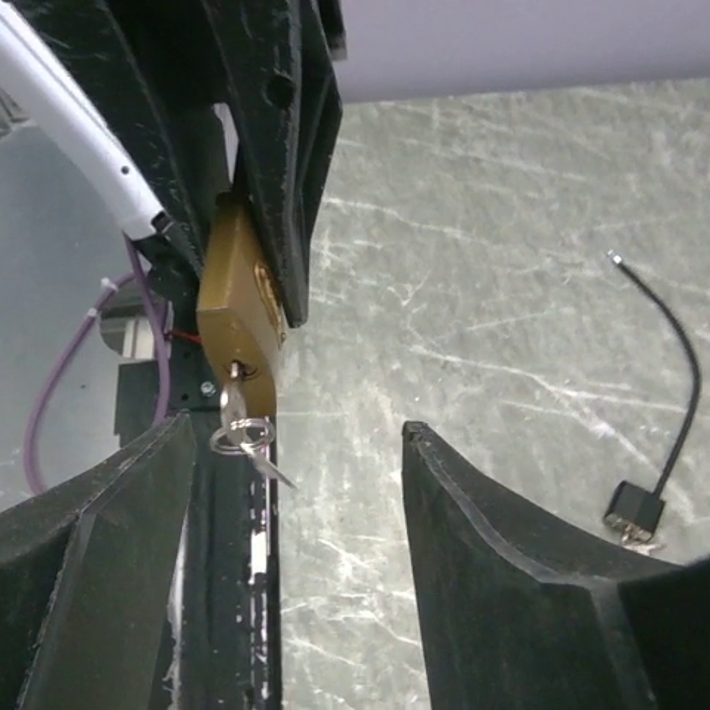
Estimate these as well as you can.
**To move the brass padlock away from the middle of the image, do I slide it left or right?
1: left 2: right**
1: left

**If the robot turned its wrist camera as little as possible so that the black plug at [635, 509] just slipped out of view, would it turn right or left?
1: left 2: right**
1: left

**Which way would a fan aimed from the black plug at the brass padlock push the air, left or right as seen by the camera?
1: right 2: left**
2: left

